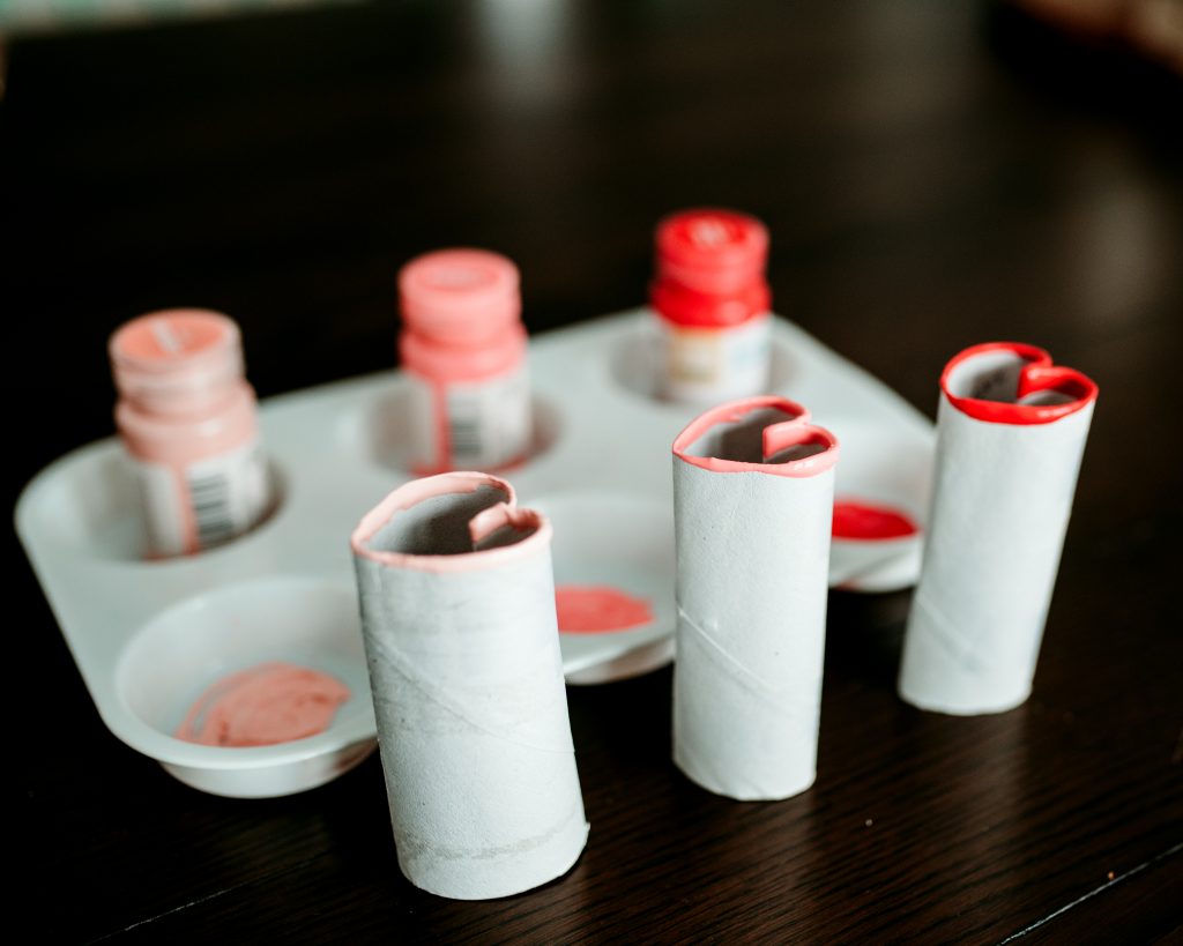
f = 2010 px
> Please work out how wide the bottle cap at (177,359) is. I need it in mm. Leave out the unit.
37
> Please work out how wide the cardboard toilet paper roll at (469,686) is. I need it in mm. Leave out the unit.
42
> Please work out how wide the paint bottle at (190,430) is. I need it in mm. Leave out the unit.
38
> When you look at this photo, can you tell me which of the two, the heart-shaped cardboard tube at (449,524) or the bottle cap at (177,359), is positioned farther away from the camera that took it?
bottle cap
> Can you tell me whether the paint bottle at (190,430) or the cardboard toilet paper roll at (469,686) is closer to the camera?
cardboard toilet paper roll
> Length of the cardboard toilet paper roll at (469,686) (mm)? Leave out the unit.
96
